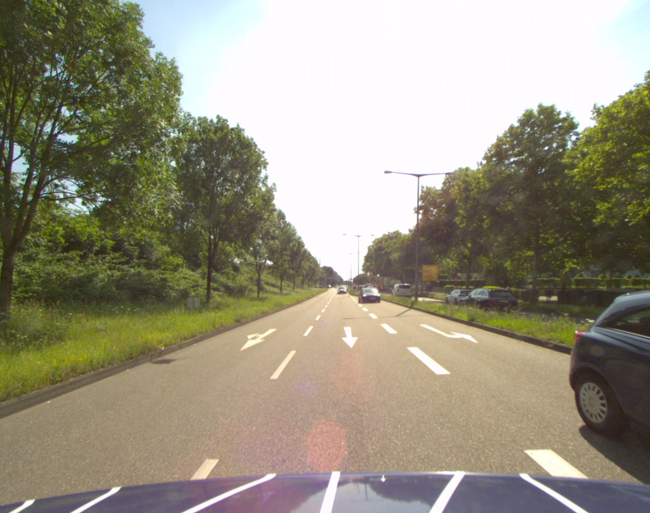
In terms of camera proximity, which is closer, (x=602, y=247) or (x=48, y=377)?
(x=48, y=377)

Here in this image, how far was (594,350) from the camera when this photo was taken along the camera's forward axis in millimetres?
3530

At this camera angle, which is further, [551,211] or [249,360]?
[551,211]

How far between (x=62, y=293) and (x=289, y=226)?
25330mm

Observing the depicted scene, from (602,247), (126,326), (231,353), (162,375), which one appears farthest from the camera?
(602,247)

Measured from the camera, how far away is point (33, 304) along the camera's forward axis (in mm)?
14091

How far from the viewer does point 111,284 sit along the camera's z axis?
1980cm

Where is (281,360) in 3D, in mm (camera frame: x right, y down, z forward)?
(-1001, 2490, 8524)

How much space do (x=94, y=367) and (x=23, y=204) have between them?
634cm

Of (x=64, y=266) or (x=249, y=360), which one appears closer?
(x=249, y=360)

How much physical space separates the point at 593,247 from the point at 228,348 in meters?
29.9

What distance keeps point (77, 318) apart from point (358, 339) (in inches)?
390

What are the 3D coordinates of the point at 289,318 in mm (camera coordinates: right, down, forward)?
(-1965, 3497, 20317)

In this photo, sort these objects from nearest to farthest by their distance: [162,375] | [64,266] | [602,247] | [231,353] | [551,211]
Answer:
[162,375], [231,353], [64,266], [551,211], [602,247]

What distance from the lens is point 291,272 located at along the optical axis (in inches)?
2277

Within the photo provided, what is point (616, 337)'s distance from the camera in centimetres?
336

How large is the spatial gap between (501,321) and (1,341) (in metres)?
14.0

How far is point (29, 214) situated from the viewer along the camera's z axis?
992 centimetres

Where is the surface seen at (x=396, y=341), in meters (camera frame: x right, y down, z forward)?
(2.20, 2.61, 10.94)

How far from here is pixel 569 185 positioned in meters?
27.0

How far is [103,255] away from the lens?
76.0ft

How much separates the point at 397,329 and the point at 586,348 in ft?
33.6

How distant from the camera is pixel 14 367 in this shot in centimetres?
634
